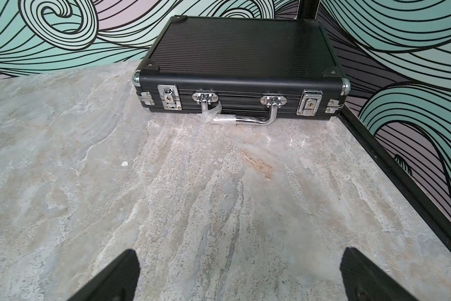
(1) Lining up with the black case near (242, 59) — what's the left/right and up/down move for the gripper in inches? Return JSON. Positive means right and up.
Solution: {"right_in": 0.5, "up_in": 2.1}
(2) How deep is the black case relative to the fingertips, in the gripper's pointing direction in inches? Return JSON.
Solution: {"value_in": 10.6}
